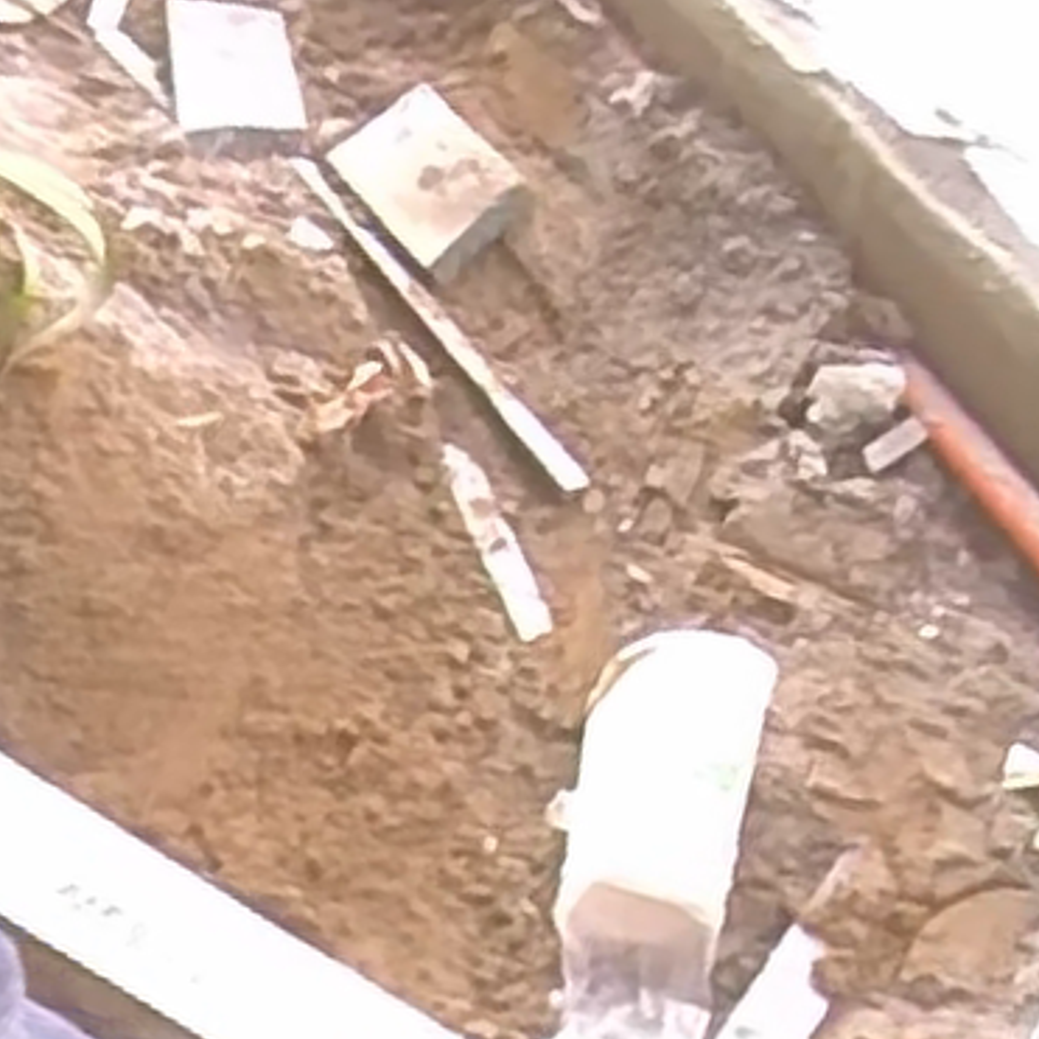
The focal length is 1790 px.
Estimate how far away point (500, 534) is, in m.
0.751
